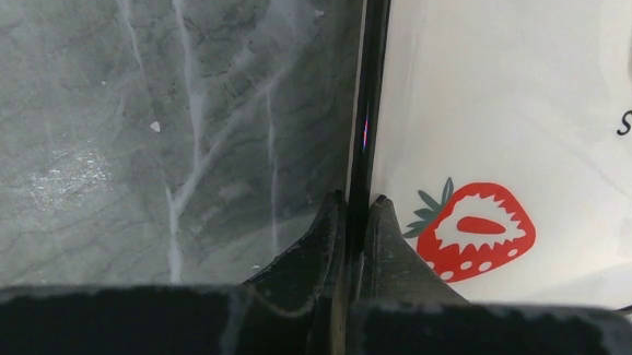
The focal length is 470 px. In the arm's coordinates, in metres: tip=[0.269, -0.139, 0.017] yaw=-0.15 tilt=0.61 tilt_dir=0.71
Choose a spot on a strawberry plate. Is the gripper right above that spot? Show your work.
Strawberry plate: at (580, 196)
Going straight down, the gripper lands at: (354, 195)
Offset right in the picture ≈ 0.104 m
Offset up in the picture ≈ -0.024 m
Picture right, in the arm's axes = (cos(yaw), sin(yaw)) = (cos(-0.15), sin(-0.15)) = (0.989, -0.149)
Picture up, in the arm's axes = (-sin(yaw), cos(yaw)) = (0.149, 0.989)
Move = offset right · picture right + offset up · picture up = 0.104 · (0.989, -0.149) + (-0.024) · (0.149, 0.989) = (0.099, -0.039) m
Goal = tip + move = (0.269, -0.139) + (0.099, -0.039) = (0.368, -0.178) m
Distance to move = √(0.099² + (-0.039)²) = 0.106 m
Lined up (within 0.02 m)? 0.106 ≥ 0.02, so no
